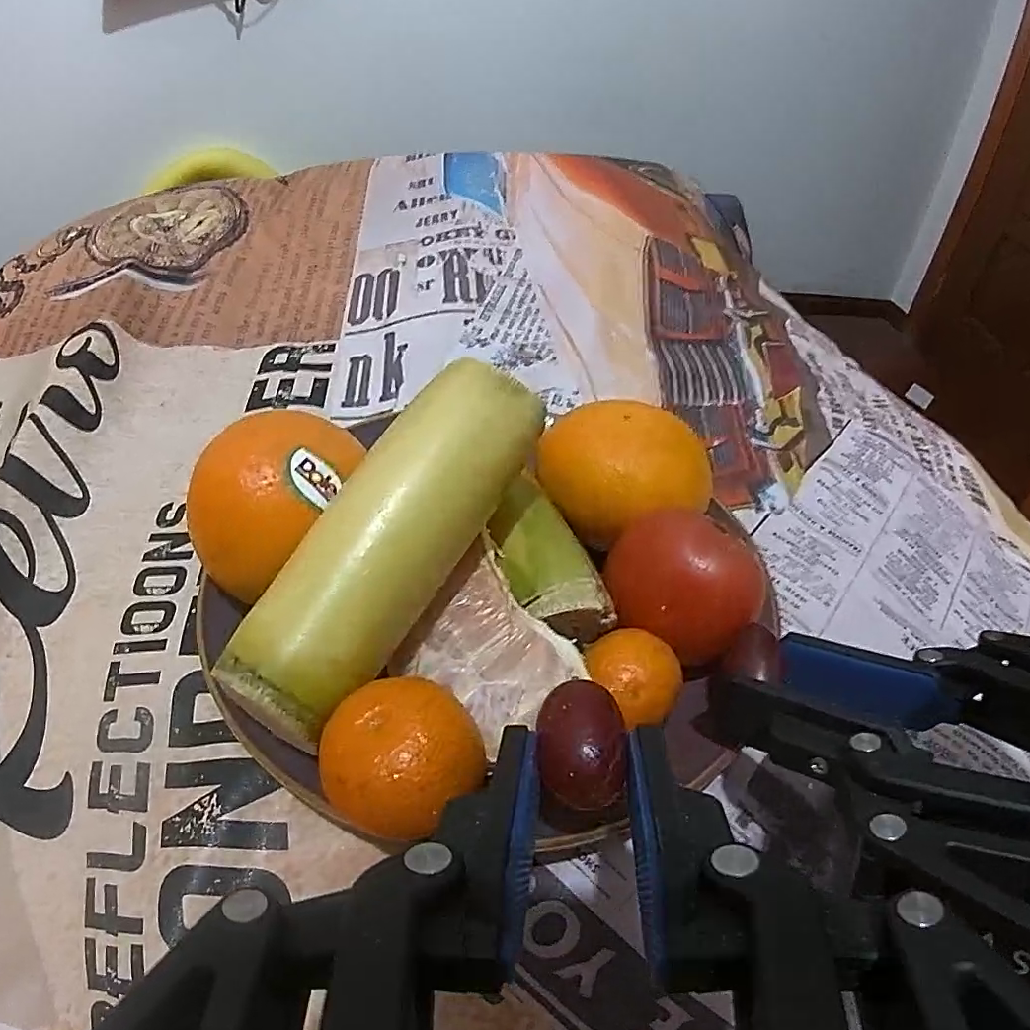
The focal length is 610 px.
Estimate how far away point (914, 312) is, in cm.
178.1
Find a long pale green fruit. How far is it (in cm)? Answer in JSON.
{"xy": [409, 512], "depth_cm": 14.2}
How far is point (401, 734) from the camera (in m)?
0.119
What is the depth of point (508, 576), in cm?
17.3
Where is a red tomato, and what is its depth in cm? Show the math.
Position in the image: (688, 583)
Endpoints: (618, 539), (745, 626)
Size in pixels = sqrt((745 - 618)^2 + (626 - 539)^2) = 154 px
Real size: about 4.5 cm
Depth = focal length * real size / size in pixels = 610 * 4.5 / 154 = 17.8 cm
